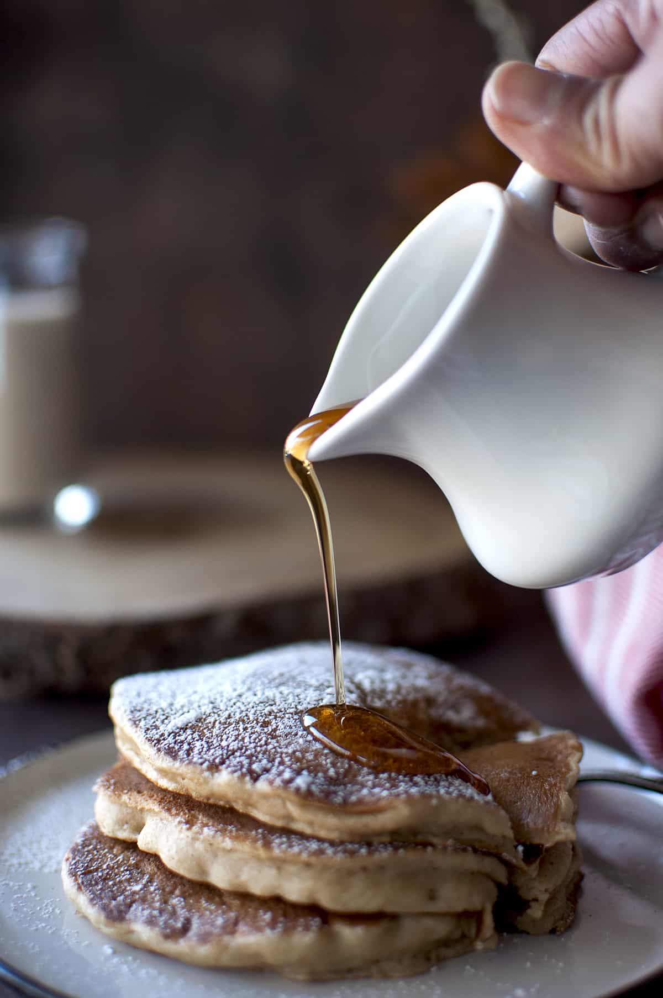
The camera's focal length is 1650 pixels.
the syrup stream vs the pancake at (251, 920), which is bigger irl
It'd be the pancake.
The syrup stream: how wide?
About 0.4 centimeters.
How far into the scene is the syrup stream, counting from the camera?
Somewhere near 41.9 centimeters.
